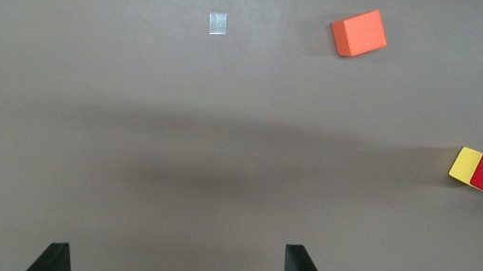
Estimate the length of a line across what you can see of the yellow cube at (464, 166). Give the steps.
Physical span ~ 4.9 cm
Edge pixels: (460, 179), (472, 148)
Span in pixels = sqrt((472 - 460)**2 + (179 - 148)**2) = 33 px
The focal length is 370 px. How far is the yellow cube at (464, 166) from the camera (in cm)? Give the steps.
Depth = focal length * physical span / span in pixels = 370 * 4.9 / 33 = 54.9 cm
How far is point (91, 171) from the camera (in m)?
0.564
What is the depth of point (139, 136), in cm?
55.4
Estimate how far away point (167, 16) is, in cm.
52.4
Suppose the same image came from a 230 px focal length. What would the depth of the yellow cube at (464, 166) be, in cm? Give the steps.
Depth = focal length * physical span / span in pixels = 230 * 4.9 / 33 = 34.2 cm
